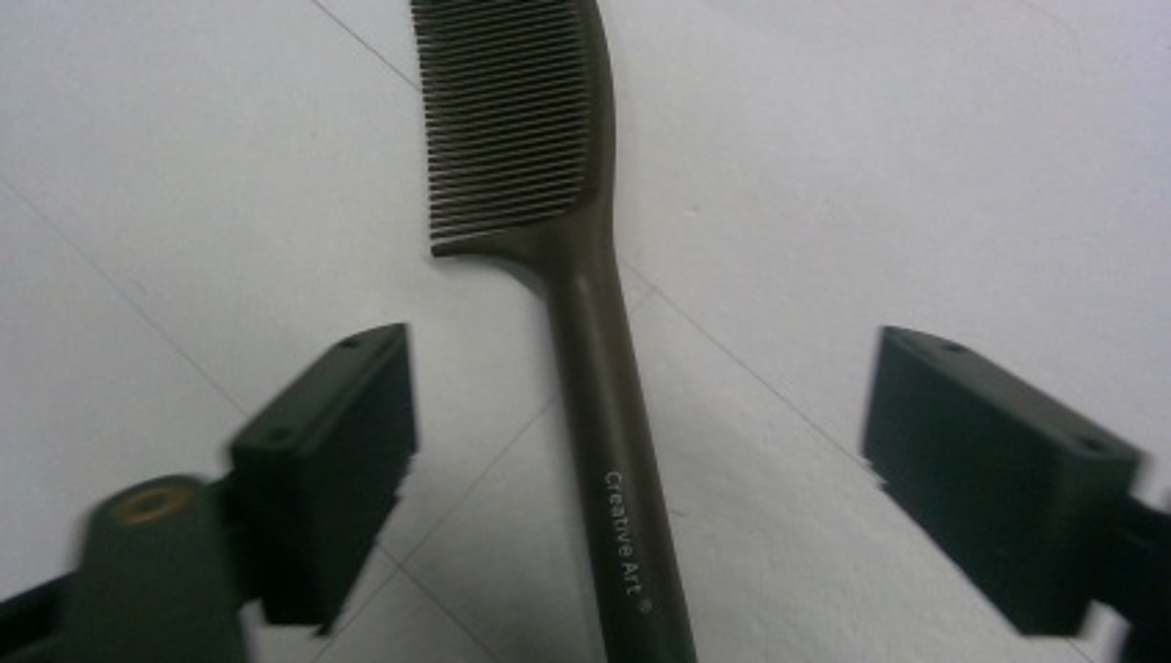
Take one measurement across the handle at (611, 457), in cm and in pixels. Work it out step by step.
Real span ≈ 1.8 cm
Edge pixels: (574, 465), (650, 450)
Span in pixels = √((650 − 574)² + (465 − 450)²) = 77 px
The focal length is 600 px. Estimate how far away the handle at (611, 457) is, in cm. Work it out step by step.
Depth = focal length × real span / span in pixels = 600 × 1.8 / 77 = 14.0 cm
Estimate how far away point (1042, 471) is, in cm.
6.3
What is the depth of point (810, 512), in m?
0.147
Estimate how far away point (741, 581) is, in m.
0.143
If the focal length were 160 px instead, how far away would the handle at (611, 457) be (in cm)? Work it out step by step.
Depth = focal length × real span / span in pixels = 160 × 1.8 / 77 = 3.7 cm
